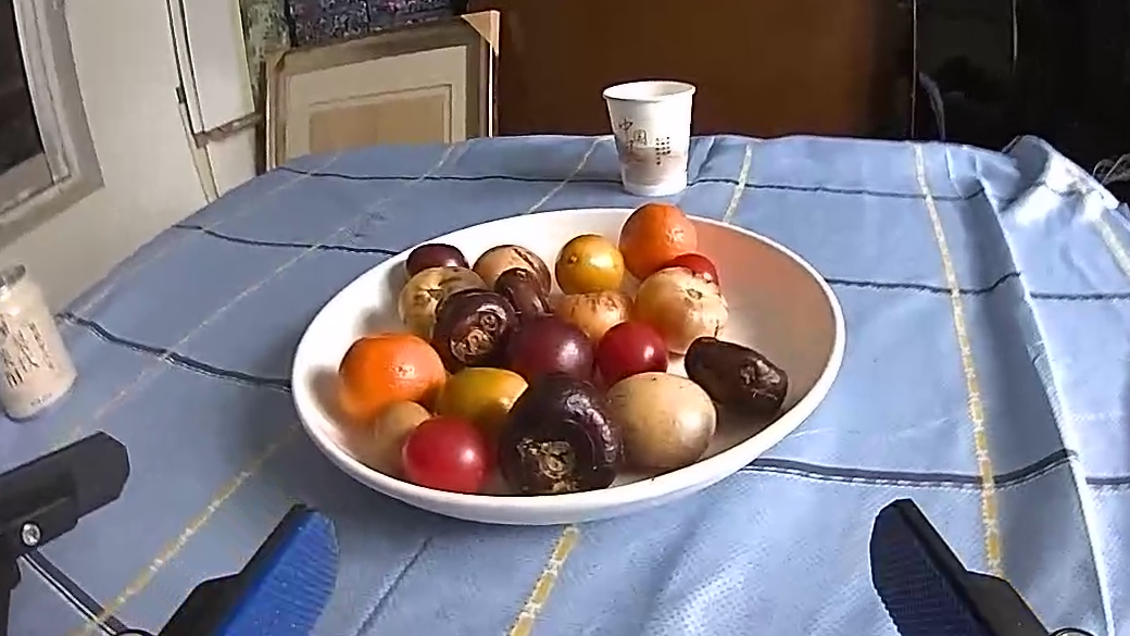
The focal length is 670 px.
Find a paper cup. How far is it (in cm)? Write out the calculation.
Position in the image: (647, 111)
Edge pixels: (615, 138), (689, 138)
Apparent size = 689 - 615 = 74 px
Real size ≈ 5.9 cm
Distance = focal length * real size / apparent size = 670 * 5.9 / 74 = 53.4 cm
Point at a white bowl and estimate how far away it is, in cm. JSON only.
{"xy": [786, 312], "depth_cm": 32.6}
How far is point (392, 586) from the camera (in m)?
0.223
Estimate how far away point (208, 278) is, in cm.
47.8
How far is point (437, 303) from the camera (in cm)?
32.3
